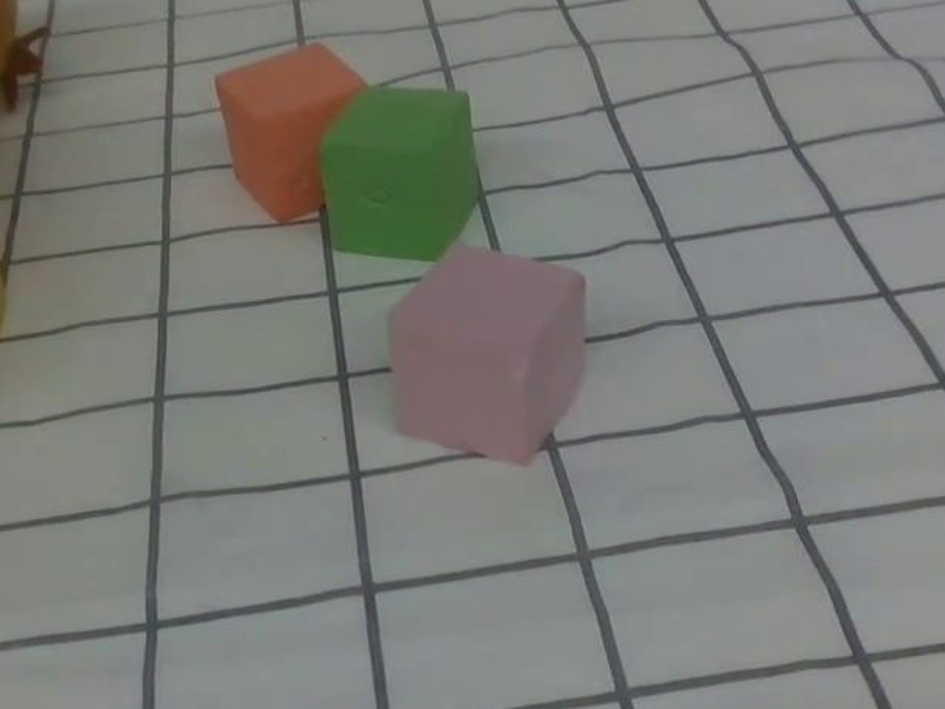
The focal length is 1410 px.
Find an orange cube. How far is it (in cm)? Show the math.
Position in the image: (278, 125)
Endpoints: (283, 54), (316, 210)
Size in pixels = sqrt((316 - 283)^2 + (210 - 54)^2) = 159 px
Physical size ≈ 4.6 cm
Distance from the camera = focal length * physical size / size in pixels = 1410 * 4.6 / 159 = 40.8 cm
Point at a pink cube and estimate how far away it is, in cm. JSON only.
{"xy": [485, 352], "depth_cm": 30.8}
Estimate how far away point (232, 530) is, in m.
0.324
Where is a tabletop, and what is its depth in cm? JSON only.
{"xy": [798, 412], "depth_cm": 32.9}
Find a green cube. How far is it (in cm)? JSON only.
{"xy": [398, 173], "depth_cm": 38.1}
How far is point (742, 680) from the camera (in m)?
0.275
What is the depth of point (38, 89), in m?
0.514
